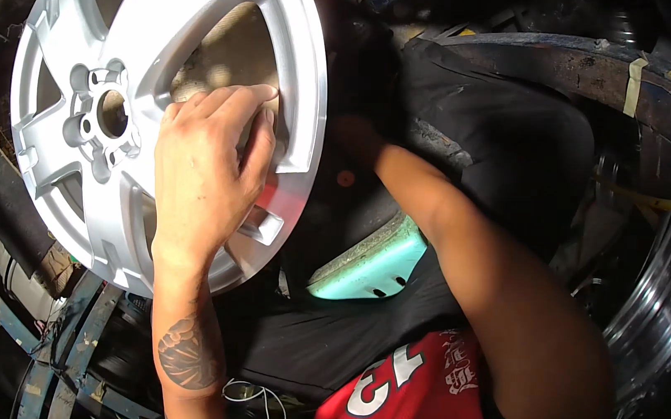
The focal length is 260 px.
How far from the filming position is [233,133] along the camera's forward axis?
5.99 inches

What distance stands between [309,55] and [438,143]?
2.170ft

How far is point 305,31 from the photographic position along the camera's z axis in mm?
144

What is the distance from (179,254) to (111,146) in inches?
7.63

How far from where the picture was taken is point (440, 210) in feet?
0.903

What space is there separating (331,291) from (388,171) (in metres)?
0.229

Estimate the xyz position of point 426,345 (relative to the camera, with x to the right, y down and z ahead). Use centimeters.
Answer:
(11.0, 16.2, 25.9)

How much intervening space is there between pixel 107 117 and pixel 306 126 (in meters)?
0.269

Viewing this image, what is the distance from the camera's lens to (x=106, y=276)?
0.254 metres

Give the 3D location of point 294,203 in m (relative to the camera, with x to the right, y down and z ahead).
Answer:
(-0.034, -0.005, 0.210)

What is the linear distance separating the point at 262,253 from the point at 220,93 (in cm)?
14.9

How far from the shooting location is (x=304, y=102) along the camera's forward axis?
176mm

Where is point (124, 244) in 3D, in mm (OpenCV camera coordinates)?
(-255, 45, 230)

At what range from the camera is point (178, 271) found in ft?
0.524

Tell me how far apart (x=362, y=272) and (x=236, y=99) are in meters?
0.337

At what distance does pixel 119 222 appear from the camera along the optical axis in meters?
0.219

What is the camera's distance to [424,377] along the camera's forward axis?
210mm

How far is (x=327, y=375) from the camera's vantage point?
0.347m
